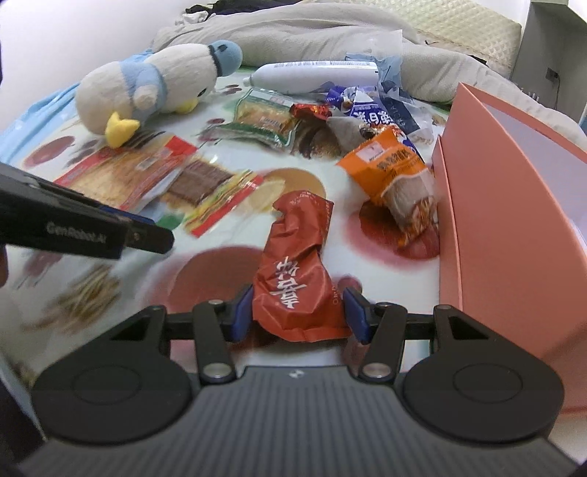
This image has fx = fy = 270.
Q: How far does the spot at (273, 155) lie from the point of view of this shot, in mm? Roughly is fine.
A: About 298 mm
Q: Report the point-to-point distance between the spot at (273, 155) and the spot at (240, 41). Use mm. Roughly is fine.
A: About 443 mm
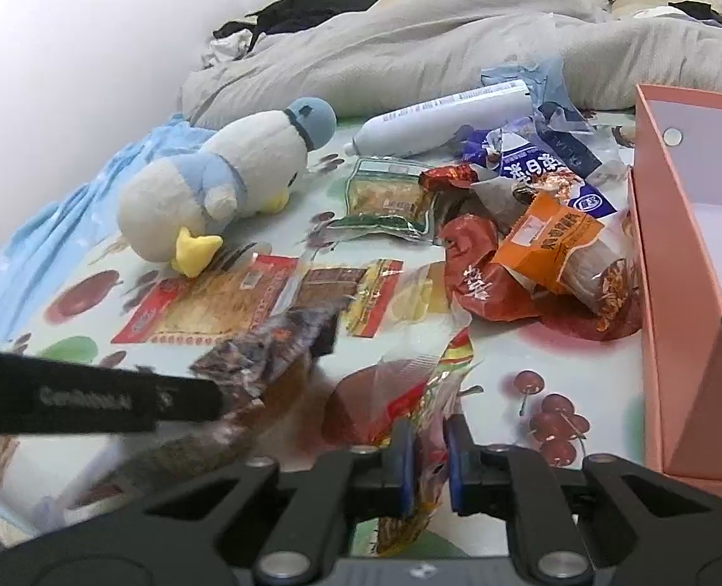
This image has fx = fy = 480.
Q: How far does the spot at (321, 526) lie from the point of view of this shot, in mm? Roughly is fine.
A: About 67 mm
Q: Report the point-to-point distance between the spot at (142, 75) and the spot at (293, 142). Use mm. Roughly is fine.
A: About 1446 mm
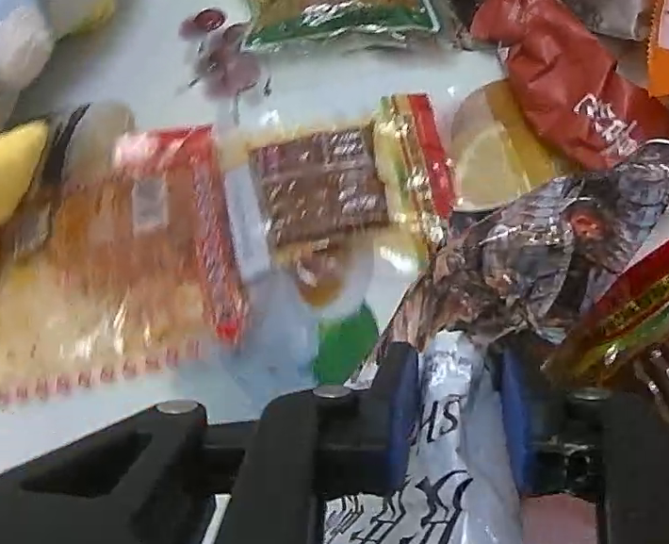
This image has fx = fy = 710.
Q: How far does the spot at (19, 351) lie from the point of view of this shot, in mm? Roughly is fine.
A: About 261 mm
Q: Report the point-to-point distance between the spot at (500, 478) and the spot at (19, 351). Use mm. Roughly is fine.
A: About 201 mm
